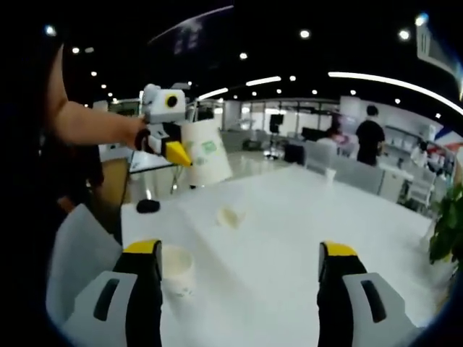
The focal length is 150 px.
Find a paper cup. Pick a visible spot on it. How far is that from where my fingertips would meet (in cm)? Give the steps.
Where the fingertips would meet: pixel (250, 238), depth ≈ 12.8 cm
Paper cup: pixel (201, 140), depth ≈ 18.9 cm
Forward = object depth − fingertip depth = 18.9 − 12.8 = 6.1 cm
Right of the fingertips ≈ -5.8 cm
Down from the fingertips ≈ -10.2 cm
Total distance = √(forward² + right² + down²) = √(6.1² + (-5.8)² + (-10.2)²) = 13.2 cm
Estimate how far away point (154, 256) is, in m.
0.08
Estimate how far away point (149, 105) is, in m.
0.23
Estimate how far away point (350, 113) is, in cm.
380.9
